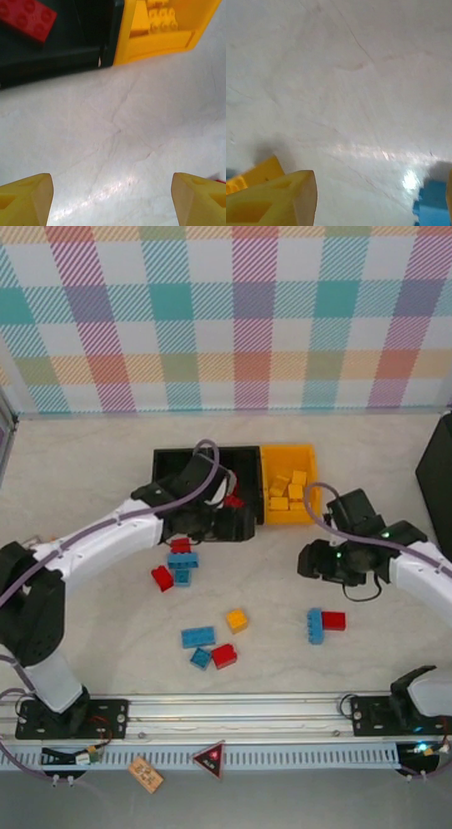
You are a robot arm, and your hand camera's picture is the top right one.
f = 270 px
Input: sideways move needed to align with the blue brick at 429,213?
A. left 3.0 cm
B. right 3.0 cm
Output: B
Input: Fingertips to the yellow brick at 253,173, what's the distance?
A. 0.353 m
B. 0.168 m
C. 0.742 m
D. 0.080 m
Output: B
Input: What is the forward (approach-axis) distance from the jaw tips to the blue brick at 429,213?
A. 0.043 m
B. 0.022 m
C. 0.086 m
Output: A
